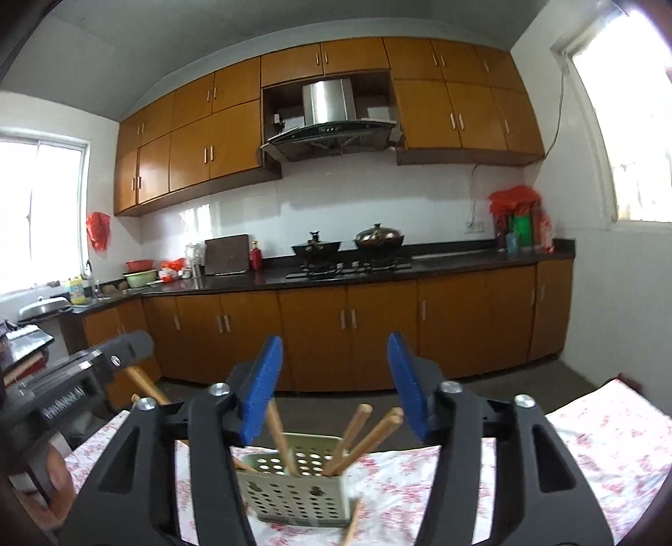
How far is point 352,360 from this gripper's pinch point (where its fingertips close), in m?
1.340

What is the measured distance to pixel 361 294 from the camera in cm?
132.4

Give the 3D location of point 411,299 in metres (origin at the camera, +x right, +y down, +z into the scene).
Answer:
(0.392, 0.136, 1.301)

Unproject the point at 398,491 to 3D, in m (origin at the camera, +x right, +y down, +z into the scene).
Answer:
(0.089, 0.308, 0.261)

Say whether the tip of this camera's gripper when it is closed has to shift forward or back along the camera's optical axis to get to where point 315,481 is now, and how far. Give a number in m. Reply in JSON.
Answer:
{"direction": "forward", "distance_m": 0.064}

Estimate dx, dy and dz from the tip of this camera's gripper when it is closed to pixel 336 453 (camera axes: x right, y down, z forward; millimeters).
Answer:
(0, 125, 62)

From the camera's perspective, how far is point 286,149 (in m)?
1.510

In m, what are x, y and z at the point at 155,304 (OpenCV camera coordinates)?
(-1.253, 0.218, 1.482)

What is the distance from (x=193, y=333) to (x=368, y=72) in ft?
6.749

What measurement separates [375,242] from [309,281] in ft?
1.431

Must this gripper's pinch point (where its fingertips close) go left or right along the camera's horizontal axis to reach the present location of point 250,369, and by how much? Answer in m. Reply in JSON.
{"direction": "left", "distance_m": 0.033}

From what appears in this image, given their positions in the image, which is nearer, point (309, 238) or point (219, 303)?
point (219, 303)

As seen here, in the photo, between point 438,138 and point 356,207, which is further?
point 356,207

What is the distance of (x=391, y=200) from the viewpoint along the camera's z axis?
5.798 ft

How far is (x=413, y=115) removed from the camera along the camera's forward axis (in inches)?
52.47

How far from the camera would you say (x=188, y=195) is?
177.7 centimetres

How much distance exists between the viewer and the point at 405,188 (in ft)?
5.721

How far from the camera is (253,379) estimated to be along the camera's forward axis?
84 millimetres

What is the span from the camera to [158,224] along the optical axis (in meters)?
2.011

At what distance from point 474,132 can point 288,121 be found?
1349mm

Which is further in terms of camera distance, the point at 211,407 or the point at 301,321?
the point at 301,321

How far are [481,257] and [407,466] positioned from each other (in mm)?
1411

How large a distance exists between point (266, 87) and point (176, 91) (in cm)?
85.8

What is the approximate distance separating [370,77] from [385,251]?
1.208 m

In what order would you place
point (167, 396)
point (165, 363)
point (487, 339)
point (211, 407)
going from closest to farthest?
point (211, 407) < point (487, 339) < point (167, 396) < point (165, 363)

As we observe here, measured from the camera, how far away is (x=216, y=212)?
1.926m

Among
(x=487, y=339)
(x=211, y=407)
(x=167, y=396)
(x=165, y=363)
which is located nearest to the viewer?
(x=211, y=407)
